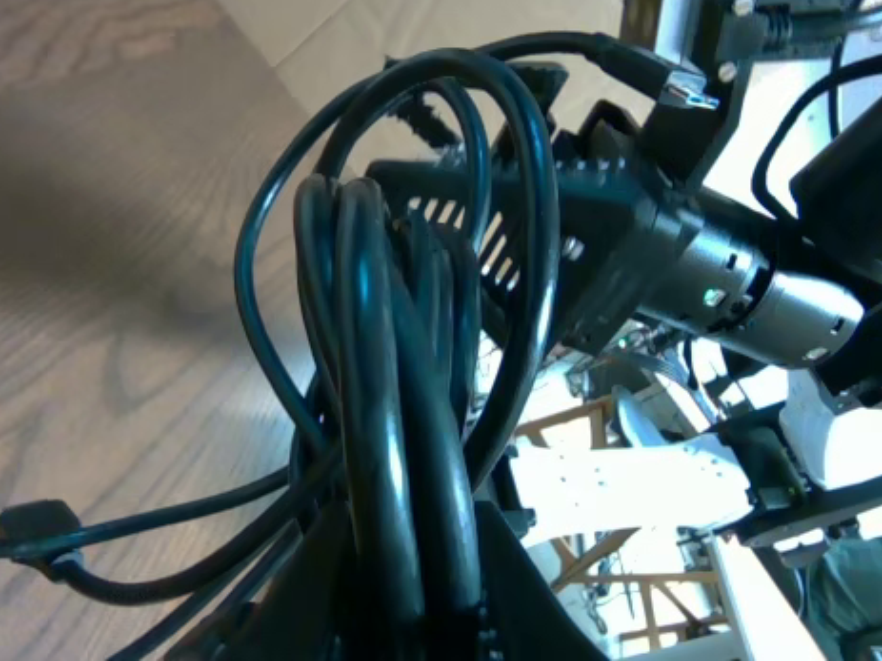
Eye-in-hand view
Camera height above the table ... 35.0 cm
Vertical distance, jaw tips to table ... 29.4 cm
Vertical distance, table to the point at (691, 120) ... 36.6 cm
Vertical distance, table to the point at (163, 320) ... 0.0 cm
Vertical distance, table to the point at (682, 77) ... 37.0 cm
